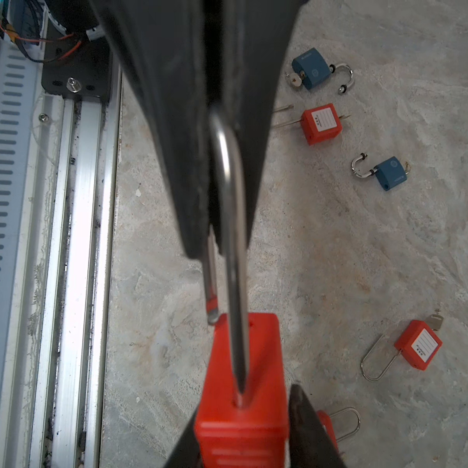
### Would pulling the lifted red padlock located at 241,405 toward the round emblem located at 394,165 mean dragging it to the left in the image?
no

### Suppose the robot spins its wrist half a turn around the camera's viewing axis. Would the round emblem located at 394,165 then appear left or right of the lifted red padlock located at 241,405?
left

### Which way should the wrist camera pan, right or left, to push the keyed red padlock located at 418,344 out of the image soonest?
left

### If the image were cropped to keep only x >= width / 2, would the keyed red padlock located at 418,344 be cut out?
no

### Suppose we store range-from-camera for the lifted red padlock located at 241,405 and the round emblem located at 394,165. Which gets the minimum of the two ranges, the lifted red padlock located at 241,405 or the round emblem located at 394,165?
the lifted red padlock

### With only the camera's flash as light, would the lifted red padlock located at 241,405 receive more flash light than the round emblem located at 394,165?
yes

